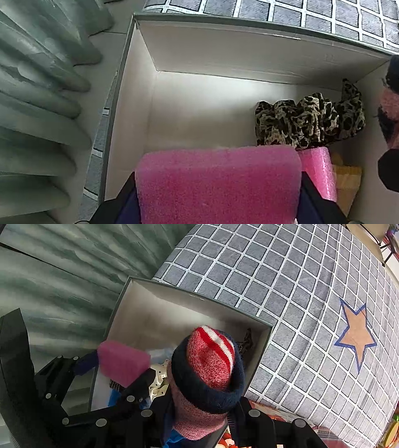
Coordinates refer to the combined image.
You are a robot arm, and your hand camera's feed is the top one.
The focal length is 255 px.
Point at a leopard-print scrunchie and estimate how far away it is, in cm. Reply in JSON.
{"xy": [308, 119], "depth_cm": 16.8}
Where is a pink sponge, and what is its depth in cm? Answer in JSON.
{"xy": [218, 194], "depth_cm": 9.6}
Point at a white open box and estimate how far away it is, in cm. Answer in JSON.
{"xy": [225, 44], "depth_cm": 18.6}
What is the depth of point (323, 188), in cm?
17.0
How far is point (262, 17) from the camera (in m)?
0.27
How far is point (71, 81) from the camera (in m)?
0.70
